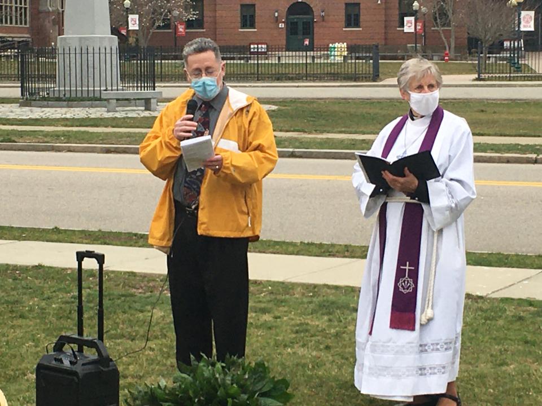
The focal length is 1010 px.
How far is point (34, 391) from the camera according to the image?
570cm

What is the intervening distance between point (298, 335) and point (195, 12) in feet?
228

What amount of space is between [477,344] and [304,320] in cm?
129

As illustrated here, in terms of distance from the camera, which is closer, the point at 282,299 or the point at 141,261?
the point at 282,299

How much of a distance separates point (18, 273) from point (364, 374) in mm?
4632

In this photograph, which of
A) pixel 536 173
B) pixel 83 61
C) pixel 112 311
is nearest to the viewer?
pixel 112 311

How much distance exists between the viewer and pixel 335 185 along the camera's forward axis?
570 inches

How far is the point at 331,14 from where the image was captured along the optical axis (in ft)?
240

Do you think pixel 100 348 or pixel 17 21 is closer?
pixel 100 348

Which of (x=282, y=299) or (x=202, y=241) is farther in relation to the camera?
(x=282, y=299)

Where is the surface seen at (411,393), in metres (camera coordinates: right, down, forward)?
(0.70, 0.94, 5.00)

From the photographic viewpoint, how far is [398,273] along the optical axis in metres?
5.07

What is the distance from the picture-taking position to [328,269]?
902cm

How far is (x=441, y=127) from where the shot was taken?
16.8 ft

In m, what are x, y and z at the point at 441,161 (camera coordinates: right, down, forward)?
(0.85, -0.21, 5.07)

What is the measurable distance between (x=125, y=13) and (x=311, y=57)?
2264cm

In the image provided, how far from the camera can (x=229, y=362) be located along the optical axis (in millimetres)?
4508

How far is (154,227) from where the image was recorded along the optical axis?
514cm

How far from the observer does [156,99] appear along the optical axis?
27719 millimetres

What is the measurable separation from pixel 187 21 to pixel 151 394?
73237 mm

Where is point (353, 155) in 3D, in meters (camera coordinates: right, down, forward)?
(1.43, -0.81, 17.47)

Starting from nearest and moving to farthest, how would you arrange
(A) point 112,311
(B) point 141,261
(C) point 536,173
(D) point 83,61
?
1. (A) point 112,311
2. (B) point 141,261
3. (C) point 536,173
4. (D) point 83,61

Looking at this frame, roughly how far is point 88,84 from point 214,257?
24525 millimetres
